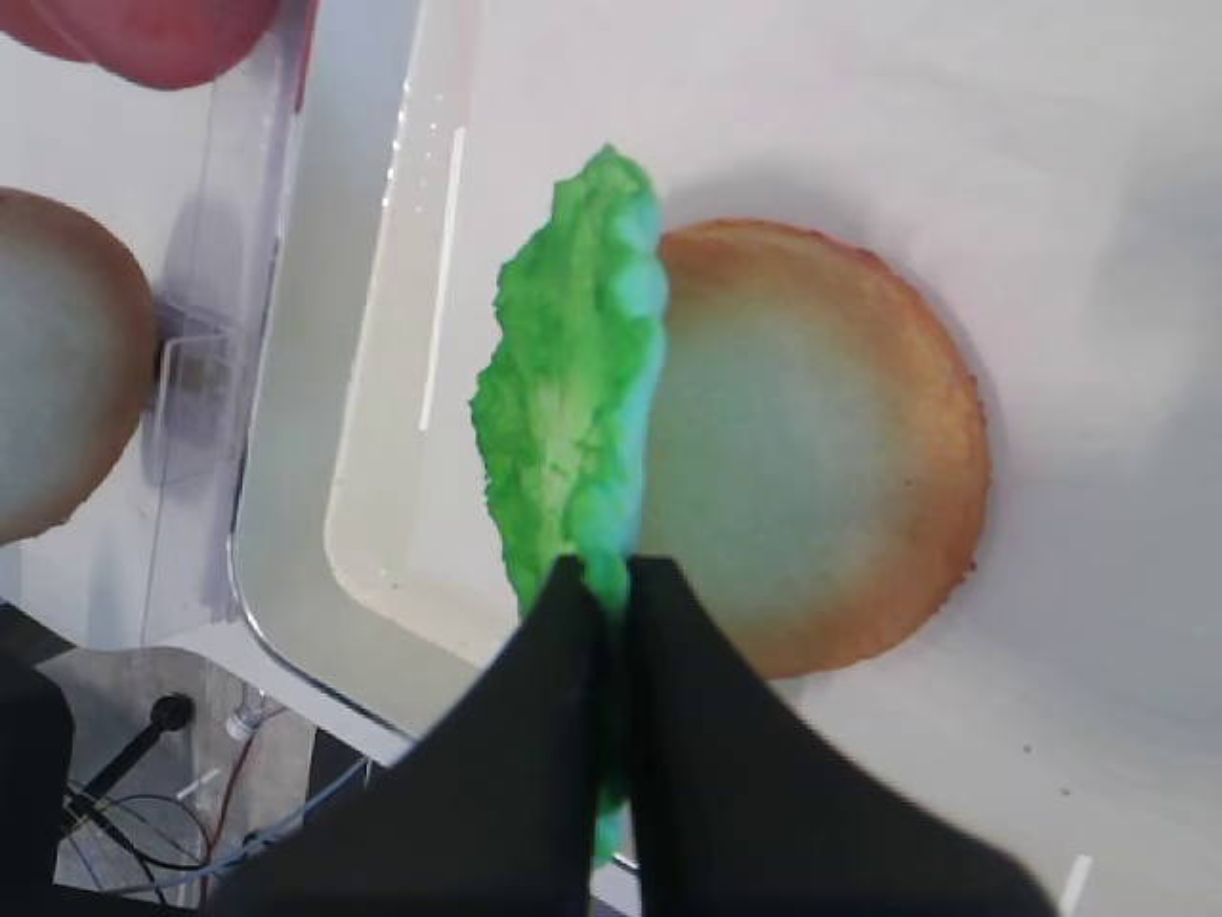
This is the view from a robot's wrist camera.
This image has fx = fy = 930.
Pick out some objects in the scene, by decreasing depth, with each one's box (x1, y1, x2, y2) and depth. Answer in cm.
1. clear plastic container: [0, 0, 311, 650], 26.4 cm
2. brown bread bun: [0, 187, 157, 544], 24.0 cm
3. red tomato: [40, 0, 281, 90], 19.8 cm
4. brown bread bun: [642, 220, 991, 676], 17.9 cm
5. white tray: [237, 0, 1222, 917], 17.1 cm

